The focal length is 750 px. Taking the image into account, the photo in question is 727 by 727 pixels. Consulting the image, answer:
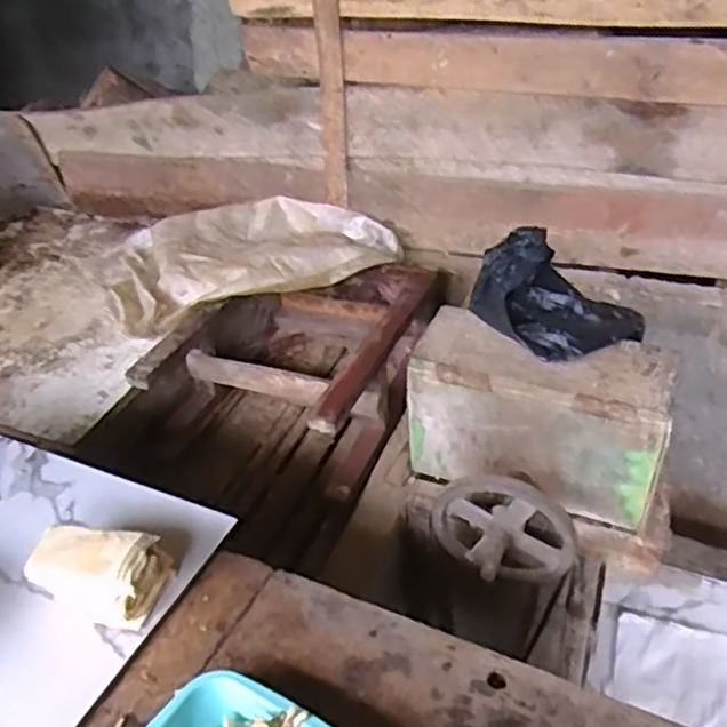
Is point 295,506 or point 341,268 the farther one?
point 341,268

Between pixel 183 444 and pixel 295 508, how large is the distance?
11.83 inches

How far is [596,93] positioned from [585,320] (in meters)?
0.662

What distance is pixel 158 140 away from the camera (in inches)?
74.37

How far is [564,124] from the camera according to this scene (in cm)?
156.1

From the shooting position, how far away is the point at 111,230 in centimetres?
200.0

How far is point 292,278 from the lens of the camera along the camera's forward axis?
1.613 m

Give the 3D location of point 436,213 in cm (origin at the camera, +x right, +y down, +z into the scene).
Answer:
(17.1, -35.4, 177.0)

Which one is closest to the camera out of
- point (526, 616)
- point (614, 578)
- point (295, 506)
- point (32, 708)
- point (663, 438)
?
point (32, 708)

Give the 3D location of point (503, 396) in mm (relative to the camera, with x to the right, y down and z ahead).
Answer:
(184, 43, 990)

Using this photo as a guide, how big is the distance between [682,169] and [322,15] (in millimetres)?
819

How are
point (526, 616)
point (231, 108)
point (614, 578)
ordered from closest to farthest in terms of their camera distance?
point (526, 616) < point (614, 578) < point (231, 108)

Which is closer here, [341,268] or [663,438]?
[663,438]

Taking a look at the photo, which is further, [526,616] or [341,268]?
[341,268]

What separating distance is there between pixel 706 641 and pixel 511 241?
1.057 meters

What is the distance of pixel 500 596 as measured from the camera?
1199 millimetres

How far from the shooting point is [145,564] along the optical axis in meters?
0.776

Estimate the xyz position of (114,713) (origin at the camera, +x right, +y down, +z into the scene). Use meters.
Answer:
(-0.244, 0.344, 0.739)

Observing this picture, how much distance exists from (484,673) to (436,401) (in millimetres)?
423

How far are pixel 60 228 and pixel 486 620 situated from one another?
60.78 inches

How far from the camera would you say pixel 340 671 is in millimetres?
755

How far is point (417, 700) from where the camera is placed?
0.730m

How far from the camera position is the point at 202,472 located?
1498 mm
